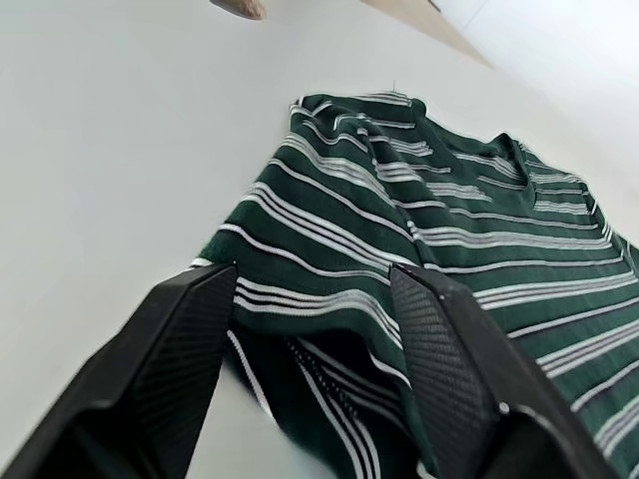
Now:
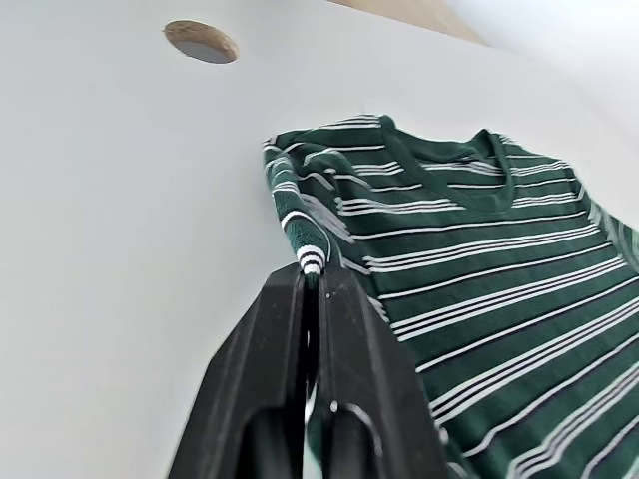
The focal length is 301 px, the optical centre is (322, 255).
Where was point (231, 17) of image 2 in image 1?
out of view
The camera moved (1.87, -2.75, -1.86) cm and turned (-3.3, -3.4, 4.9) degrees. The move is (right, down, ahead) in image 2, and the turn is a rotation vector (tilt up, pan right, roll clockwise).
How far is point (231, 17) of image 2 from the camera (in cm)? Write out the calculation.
Match in image 1: out of view, so can't triangulate
Estimated depth ≈ 24.8 cm
